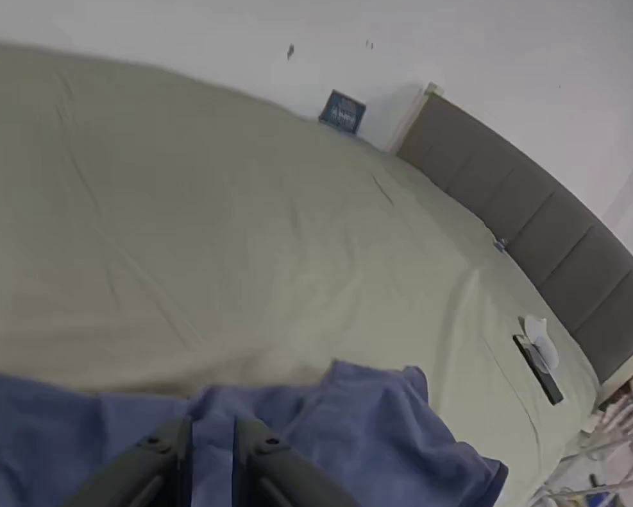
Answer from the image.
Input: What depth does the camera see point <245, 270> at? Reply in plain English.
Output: Roughly 36.2 cm.
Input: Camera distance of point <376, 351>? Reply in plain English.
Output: Depth: 38.6 cm.
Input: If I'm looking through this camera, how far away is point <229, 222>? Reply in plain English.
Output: Somewhere near 41.2 cm.
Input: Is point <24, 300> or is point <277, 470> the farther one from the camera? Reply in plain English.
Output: point <24, 300>
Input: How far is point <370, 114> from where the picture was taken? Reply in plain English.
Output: Maybe 140.5 cm.
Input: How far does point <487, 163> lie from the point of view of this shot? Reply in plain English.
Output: Estimated at 114.3 cm.
